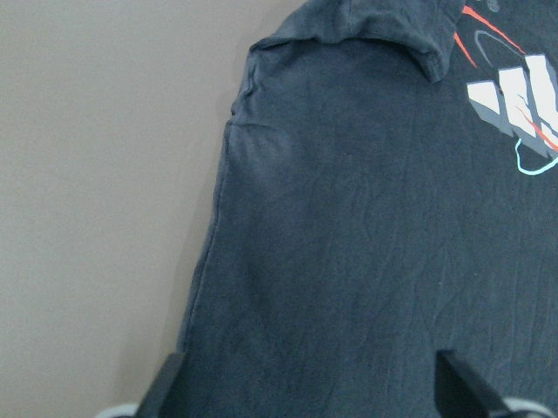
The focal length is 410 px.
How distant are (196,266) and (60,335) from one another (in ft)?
0.35

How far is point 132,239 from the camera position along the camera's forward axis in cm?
32.4

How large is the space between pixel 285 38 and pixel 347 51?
75 millimetres

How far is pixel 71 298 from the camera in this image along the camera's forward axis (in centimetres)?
29.7

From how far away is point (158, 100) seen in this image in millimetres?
370

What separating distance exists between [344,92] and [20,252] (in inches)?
13.04

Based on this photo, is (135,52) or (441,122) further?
(441,122)

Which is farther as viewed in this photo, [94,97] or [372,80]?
[372,80]

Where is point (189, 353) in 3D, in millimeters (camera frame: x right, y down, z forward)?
(-69, 109, 310)

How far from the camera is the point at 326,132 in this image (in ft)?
1.34

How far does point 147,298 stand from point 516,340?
0.38 m

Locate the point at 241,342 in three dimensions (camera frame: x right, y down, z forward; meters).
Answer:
(-0.030, 0.104, 0.321)

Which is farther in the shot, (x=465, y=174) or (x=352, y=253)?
(x=465, y=174)

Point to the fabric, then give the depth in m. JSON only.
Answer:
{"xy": [366, 260], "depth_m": 0.378}

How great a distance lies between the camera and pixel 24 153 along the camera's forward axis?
31.4 cm

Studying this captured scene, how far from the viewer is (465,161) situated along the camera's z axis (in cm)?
46.2

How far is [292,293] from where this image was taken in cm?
34.3

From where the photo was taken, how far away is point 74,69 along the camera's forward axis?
0.35 m
